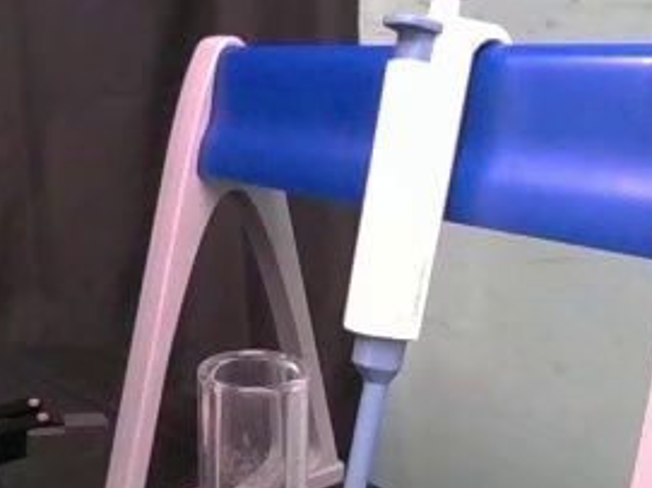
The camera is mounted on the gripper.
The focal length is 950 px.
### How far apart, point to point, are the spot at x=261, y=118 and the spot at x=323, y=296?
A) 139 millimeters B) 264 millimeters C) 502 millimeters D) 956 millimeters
C

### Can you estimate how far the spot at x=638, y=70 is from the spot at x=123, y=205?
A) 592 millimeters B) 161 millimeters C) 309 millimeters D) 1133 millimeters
A

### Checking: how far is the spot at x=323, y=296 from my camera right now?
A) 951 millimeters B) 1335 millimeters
A

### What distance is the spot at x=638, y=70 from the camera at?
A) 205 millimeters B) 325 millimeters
B

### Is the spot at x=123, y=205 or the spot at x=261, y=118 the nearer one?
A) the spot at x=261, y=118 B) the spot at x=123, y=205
A

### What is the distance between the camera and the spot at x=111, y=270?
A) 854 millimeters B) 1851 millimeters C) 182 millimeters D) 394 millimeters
A

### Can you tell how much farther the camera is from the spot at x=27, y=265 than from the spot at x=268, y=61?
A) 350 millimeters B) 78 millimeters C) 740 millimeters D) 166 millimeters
A

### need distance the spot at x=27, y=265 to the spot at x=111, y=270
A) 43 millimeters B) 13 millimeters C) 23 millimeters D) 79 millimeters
D

